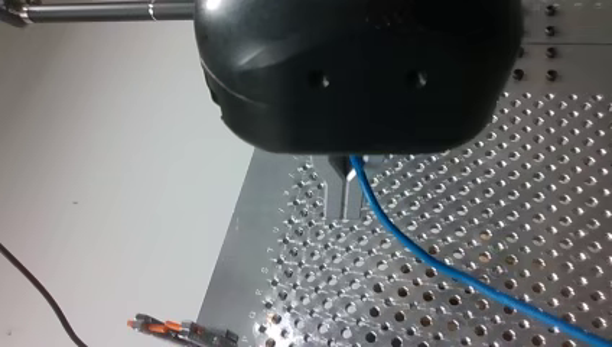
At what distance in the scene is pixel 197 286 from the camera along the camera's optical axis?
1146 mm

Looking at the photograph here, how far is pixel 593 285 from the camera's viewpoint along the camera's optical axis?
1.083 feet

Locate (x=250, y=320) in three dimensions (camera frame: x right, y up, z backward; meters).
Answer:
(-0.052, -0.113, -0.375)

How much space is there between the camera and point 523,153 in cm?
39.5

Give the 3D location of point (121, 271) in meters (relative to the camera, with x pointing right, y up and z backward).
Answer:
(-0.522, -0.232, -1.217)

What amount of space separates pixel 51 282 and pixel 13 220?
30.0 cm

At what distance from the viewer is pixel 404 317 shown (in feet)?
1.147

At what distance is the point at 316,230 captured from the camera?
0.401 metres

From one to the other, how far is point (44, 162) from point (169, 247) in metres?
0.630

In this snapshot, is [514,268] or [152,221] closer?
[514,268]

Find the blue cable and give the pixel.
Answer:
(462, 279)

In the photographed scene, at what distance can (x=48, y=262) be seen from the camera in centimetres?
128.4

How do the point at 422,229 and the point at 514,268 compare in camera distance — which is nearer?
the point at 514,268

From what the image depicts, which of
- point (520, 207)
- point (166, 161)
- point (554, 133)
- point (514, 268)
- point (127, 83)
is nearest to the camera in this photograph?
point (514, 268)

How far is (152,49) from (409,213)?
1.544 metres

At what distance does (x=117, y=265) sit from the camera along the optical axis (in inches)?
48.35

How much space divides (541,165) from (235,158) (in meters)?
1.039

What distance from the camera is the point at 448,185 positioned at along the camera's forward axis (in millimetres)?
396
